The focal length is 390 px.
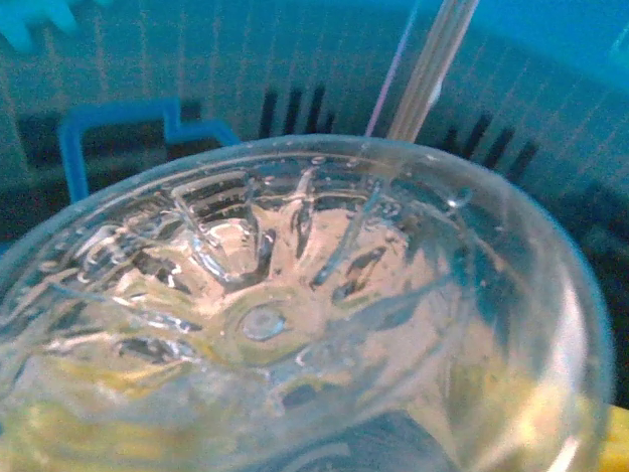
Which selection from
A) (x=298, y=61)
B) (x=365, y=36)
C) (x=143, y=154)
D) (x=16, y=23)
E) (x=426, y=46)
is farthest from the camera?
(x=426, y=46)

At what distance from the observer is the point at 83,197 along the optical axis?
41.3 cm

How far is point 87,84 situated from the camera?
13.68 inches

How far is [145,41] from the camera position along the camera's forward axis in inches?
14.10

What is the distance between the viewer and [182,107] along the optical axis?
42.5cm

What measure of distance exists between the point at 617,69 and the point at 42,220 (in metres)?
0.71

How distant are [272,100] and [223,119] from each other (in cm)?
7.2

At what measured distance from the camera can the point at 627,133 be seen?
517 mm

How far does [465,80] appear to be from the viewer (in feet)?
2.10

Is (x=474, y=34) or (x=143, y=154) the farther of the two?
(x=474, y=34)

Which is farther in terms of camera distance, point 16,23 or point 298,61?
point 298,61

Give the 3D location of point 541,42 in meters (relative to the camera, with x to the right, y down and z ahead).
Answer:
(0.325, -0.276, 0.551)

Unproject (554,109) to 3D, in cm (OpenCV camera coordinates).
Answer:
(35.1, -18.6, 56.6)

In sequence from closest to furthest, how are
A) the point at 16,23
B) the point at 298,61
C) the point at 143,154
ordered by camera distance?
the point at 16,23
the point at 143,154
the point at 298,61

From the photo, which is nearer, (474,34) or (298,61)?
(298,61)

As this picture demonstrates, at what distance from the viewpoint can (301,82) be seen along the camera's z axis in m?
0.52

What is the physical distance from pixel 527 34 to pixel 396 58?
189 millimetres

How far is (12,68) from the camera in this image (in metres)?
0.31

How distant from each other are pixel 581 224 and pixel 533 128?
0.537 ft

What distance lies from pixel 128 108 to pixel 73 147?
6.4cm

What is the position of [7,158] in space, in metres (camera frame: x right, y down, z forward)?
(-0.270, -0.068, 0.342)

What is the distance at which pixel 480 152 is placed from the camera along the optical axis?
0.66 m

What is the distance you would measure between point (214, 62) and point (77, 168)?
0.18 metres
